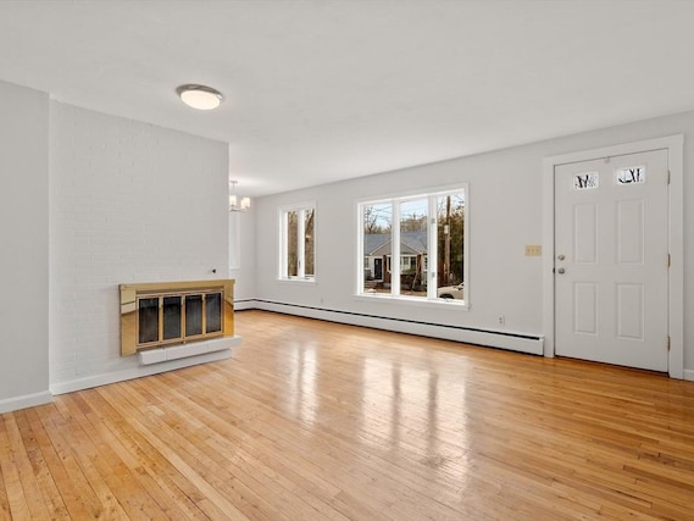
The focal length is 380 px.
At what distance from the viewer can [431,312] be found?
5732 mm

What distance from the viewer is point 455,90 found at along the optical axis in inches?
128

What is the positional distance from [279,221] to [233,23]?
19.6 feet

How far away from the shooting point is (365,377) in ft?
12.5

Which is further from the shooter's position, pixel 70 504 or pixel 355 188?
pixel 355 188

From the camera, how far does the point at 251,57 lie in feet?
8.83

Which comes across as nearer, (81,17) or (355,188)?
(81,17)

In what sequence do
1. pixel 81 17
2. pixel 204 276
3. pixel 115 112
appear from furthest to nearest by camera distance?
pixel 204 276 → pixel 115 112 → pixel 81 17

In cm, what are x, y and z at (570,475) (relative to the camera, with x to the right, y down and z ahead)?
(122, 118, 211)

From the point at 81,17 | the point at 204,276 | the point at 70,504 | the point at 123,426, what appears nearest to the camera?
the point at 70,504

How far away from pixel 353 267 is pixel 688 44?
497 cm

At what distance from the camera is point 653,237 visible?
3.98 metres

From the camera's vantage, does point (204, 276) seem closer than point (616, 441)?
No

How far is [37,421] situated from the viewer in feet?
9.08

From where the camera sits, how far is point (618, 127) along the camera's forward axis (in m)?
4.17

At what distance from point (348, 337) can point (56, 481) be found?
13.2 ft

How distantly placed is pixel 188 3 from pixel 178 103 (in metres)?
1.50

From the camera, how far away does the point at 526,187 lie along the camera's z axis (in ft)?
15.8

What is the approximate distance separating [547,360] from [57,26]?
530 cm

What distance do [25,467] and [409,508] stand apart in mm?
2164

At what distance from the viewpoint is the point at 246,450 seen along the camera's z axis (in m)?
2.34

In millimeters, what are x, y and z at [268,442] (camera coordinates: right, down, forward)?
(-509, 1180, 2460)

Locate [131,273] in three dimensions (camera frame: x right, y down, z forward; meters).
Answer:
(-2.21, 0.14, 3.83)
